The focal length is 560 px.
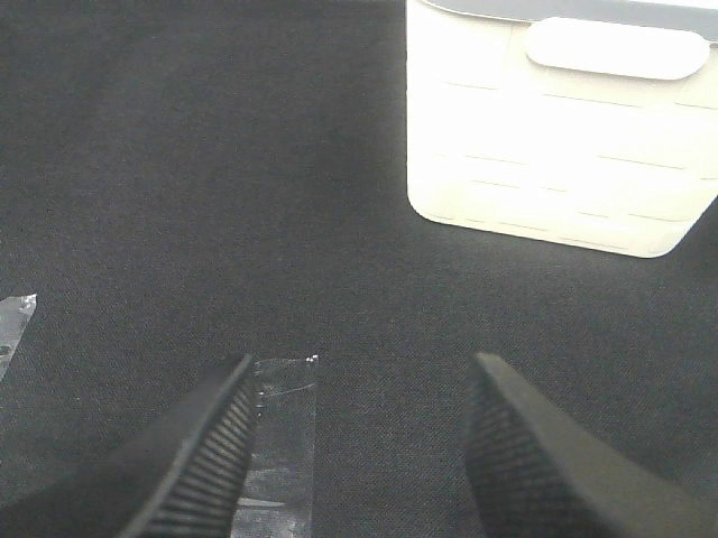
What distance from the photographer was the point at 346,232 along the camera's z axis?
467 millimetres

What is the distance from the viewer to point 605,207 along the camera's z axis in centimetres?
41.0

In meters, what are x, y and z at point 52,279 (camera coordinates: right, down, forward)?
(-0.237, 0.023, 0.436)

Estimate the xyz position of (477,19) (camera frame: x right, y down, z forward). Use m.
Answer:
(0.065, -0.127, 0.313)

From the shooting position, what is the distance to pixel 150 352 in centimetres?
39.6

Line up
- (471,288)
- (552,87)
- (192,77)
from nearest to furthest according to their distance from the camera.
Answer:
(552,87) < (471,288) < (192,77)

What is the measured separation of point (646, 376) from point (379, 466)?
0.629 ft

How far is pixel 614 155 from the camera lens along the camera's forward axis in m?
0.369

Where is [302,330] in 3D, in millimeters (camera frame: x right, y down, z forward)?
(-41, 59, 407)

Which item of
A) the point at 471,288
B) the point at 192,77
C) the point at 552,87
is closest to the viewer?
the point at 552,87

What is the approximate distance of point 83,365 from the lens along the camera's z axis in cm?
38.9

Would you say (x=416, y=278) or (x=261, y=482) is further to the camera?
(x=416, y=278)

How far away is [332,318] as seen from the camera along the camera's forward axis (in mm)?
413

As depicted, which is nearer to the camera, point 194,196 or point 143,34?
point 194,196

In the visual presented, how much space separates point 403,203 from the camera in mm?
488

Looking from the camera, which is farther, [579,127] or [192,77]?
[192,77]

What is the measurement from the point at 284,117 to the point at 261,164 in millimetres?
71

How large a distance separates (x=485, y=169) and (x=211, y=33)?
418 millimetres

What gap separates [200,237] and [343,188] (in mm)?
130

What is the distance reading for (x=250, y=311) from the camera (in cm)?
41.8

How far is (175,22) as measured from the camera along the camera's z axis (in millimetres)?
678

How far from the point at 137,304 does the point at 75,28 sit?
42.6 cm

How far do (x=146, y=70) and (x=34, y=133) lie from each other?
0.446 ft
